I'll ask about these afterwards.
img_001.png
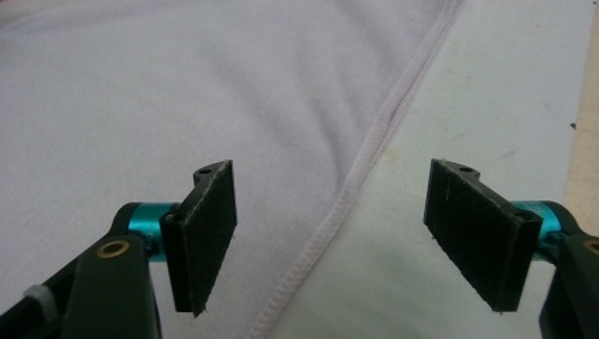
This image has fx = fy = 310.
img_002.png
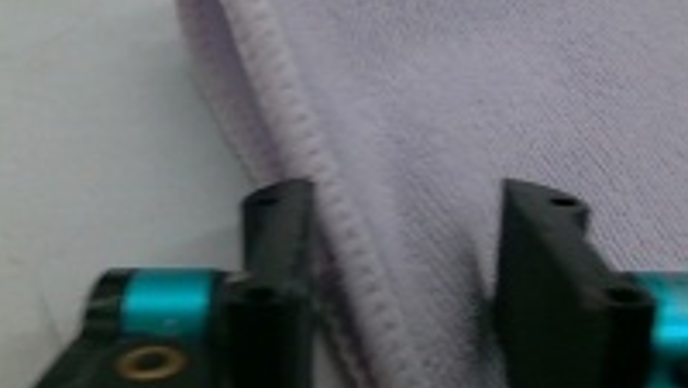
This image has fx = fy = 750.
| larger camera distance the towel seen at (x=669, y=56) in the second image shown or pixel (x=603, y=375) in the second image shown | the towel seen at (x=669, y=56) in the second image shown |
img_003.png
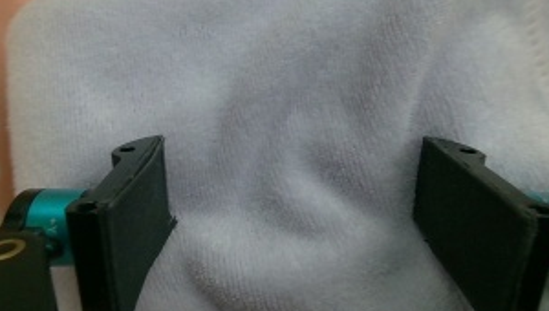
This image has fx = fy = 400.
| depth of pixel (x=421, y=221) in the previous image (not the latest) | 0.100m |
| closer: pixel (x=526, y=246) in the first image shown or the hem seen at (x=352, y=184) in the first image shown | pixel (x=526, y=246) in the first image shown |
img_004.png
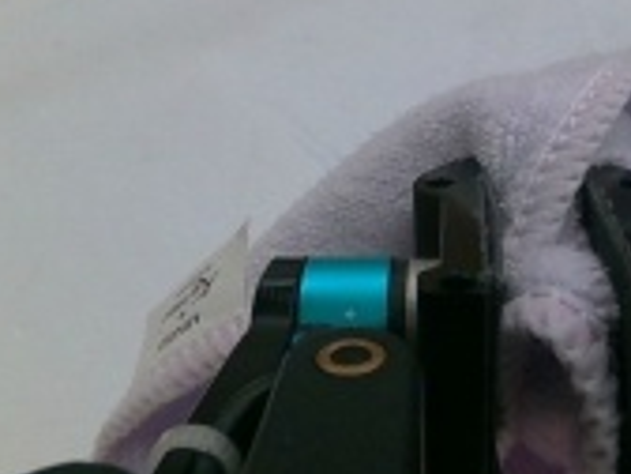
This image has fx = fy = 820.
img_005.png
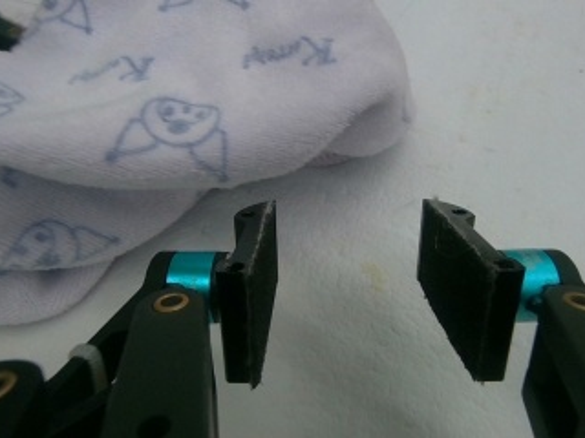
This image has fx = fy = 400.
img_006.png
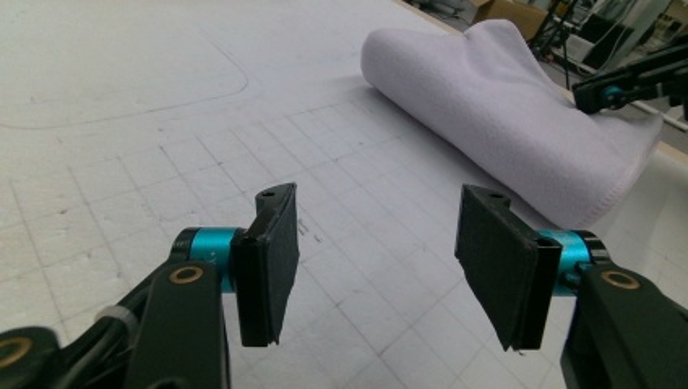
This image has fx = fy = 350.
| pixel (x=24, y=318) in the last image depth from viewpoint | 0.110m |
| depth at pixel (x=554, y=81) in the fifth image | 0.178m |
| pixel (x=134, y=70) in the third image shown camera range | 0.121m |
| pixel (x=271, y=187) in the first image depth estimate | 0.150m |
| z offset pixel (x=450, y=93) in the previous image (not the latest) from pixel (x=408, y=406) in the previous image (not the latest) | 0.070m |
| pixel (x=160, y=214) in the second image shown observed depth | 0.117m |
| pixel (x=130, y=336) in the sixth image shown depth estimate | 0.061m |
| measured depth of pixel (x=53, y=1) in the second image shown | 0.139m |
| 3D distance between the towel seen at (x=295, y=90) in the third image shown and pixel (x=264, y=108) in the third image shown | 0.011m |
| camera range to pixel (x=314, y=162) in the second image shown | 0.094m |
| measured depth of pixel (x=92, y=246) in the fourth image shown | 0.233m |
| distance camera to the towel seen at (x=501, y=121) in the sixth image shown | 0.211m |
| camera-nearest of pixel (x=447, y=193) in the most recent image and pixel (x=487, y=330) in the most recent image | pixel (x=487, y=330) in the most recent image |
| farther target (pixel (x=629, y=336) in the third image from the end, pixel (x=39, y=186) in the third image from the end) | pixel (x=39, y=186) in the third image from the end |
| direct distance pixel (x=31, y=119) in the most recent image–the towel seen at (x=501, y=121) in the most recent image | 0.251m |
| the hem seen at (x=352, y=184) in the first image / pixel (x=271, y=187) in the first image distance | 0.039m |
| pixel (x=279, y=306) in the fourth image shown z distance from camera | 0.087m |
